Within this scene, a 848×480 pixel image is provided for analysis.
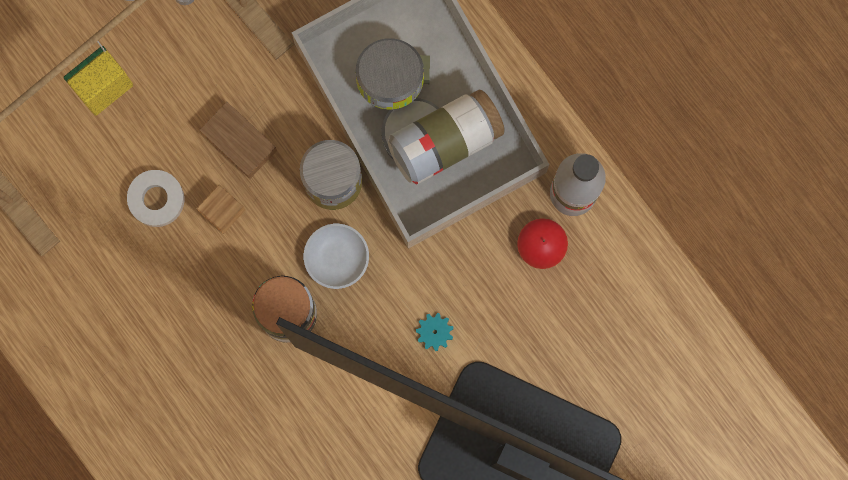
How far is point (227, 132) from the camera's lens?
2.93 meters

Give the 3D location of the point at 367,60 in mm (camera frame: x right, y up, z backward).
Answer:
(-70, 223, -2898)

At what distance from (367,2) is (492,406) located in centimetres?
53.2

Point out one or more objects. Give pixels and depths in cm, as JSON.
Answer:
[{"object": "can", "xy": [331, 174], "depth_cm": 284.5}]

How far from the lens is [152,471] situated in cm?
291.4

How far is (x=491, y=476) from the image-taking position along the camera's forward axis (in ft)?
9.53

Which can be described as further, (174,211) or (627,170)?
(627,170)

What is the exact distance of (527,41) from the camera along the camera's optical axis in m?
3.80

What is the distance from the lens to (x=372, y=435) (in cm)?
291.9

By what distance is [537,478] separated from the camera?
263.5 cm

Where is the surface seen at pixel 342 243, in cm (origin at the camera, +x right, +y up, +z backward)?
(-10.3, -0.4, -294.2)

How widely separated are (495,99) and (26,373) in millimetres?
685

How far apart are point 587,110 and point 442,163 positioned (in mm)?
963

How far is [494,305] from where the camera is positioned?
9.638 ft

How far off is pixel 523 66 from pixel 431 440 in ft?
1.61

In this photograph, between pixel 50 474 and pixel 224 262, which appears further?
pixel 50 474

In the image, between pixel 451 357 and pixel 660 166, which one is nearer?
pixel 451 357

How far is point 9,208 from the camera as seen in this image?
293.8 centimetres
